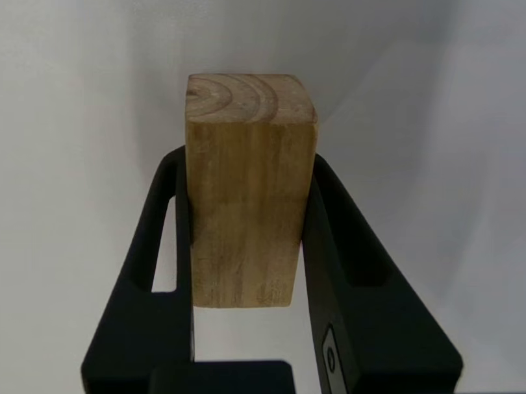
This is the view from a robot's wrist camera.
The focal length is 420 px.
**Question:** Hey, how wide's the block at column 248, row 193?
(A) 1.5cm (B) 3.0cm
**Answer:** B

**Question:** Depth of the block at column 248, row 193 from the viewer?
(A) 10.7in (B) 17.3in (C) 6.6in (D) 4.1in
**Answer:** D

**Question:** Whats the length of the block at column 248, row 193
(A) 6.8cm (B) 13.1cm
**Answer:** A

